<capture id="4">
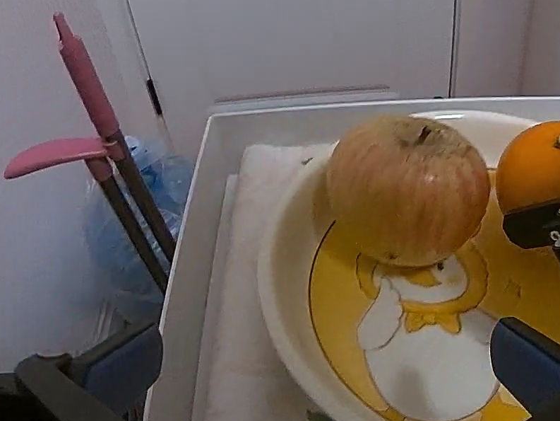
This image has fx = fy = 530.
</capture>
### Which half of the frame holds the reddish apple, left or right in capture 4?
Right.

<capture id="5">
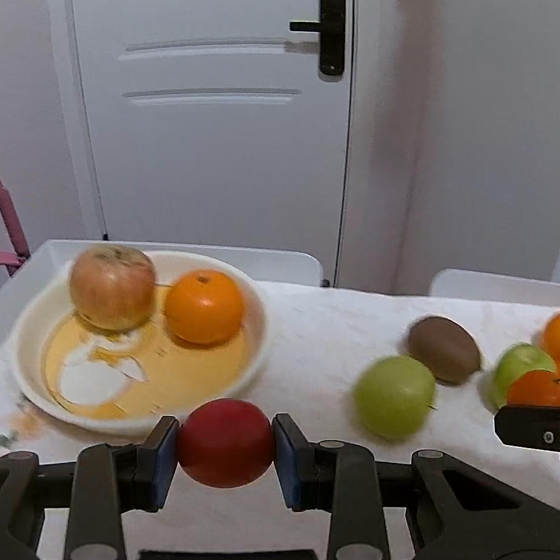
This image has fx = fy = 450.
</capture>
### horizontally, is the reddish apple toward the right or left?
Left.

